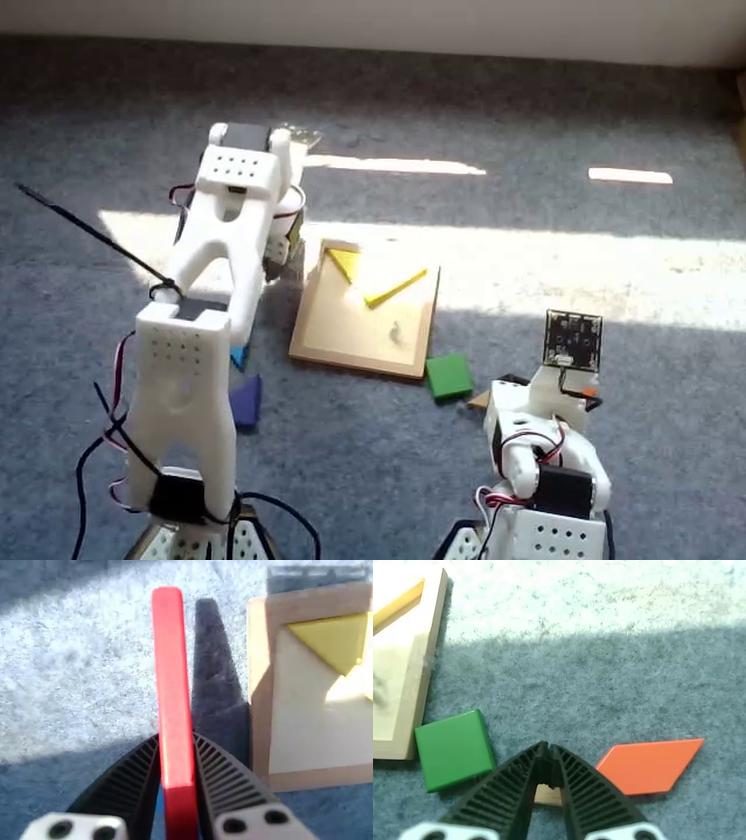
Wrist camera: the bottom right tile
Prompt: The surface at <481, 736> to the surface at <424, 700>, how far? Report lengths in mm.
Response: about 42 mm

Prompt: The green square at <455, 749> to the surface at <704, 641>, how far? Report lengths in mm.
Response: about 156 mm

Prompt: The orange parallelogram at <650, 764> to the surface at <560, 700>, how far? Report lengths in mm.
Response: about 60 mm

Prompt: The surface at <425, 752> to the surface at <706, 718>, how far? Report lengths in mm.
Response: about 153 mm

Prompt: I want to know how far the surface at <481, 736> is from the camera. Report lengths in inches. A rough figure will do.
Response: about 5 in

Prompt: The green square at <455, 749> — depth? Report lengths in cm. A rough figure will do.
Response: about 14 cm

